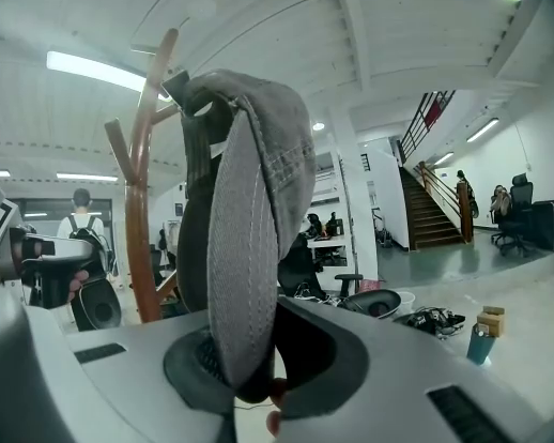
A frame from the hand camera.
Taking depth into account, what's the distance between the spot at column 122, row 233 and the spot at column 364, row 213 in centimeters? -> 531 cm
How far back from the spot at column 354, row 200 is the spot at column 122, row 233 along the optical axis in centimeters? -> 159 cm
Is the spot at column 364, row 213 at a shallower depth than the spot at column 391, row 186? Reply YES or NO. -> YES
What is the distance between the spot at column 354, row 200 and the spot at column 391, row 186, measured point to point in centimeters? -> 227 cm
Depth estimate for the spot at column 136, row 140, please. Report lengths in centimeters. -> 18 cm
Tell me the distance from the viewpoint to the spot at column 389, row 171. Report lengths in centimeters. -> 312 cm
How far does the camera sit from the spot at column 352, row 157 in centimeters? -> 167 cm
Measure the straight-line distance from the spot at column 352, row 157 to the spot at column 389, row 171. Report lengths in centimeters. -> 224 cm
